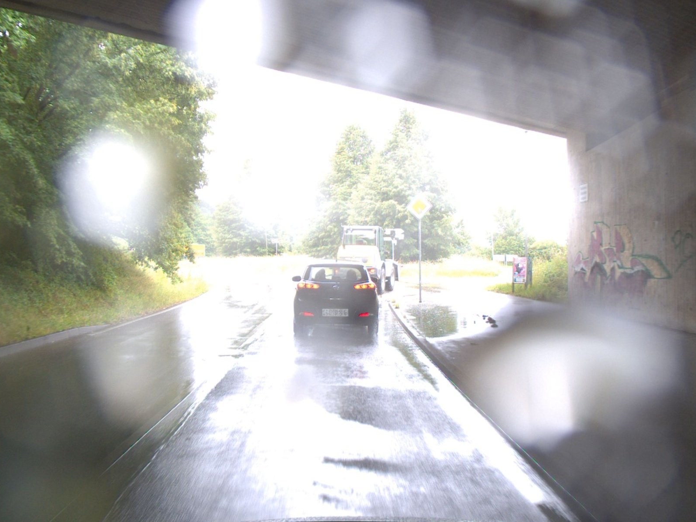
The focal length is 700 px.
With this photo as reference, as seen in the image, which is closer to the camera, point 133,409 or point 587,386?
point 133,409

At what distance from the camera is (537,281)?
2619 cm

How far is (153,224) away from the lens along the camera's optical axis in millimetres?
20939

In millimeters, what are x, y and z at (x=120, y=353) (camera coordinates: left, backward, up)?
(3608, -11105, -1397)

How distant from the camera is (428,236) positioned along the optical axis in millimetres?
53524

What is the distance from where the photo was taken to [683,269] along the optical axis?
42.6 feet

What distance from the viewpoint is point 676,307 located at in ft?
43.4

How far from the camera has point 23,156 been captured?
15218 millimetres

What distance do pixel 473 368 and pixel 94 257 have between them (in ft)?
52.4

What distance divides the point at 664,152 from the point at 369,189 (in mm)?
39350

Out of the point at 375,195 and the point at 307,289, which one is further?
the point at 375,195

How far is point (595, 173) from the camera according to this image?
55.8 ft

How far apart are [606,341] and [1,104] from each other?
12.9 meters

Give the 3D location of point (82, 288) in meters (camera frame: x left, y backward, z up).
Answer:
(7.91, -20.90, -0.77)

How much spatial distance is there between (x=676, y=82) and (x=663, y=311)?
13.7 feet

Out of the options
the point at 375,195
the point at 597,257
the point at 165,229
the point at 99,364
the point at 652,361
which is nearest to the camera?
the point at 652,361

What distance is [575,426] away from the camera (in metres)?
5.97

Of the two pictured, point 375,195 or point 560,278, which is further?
point 375,195

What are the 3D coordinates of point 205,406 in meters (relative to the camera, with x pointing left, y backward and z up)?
(1.47, -7.25, -1.43)

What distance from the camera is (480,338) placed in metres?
12.4

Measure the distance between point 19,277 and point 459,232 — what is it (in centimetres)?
3693

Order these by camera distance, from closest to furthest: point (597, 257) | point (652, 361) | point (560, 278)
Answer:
point (652, 361) → point (597, 257) → point (560, 278)

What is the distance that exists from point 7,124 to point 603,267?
13.7m
